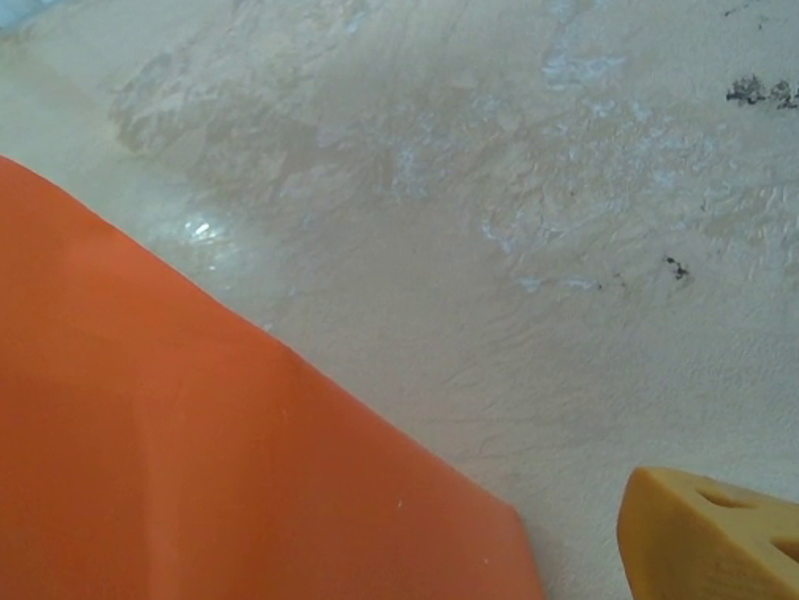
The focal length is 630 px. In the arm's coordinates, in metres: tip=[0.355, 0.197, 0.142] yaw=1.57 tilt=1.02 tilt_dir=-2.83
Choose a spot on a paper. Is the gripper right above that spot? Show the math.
Paper: pixel (71, 434)
Spot straight below the gripper: (504, 539)
Offset right in the image ≈ -0.010 m
Offset up in the image ≈ 0.001 m
Image right, in the arm's axes = (cos(yaw), sin(yaw)) = (cos(1.57), sin(1.57)) = (0.001, 1.000)
Image up, in the arm's axes = (-sin(yaw), cos(yaw)) = (-1.000, 0.001)
Move = offset right × image right + offset up × image up = -0.010 × (0.001, 1.000) + 0.001 × (-1.000, 0.001) = (-0.001, -0.010) m
Target = tip + move = (0.355, 0.197) + (-0.001, -0.010) = (0.354, 0.187) m
Distance to move = √((-0.001)² + (-0.010)²) = 0.010 m
Lined up (within 0.02 m)? 0.010 < 0.02, so yes
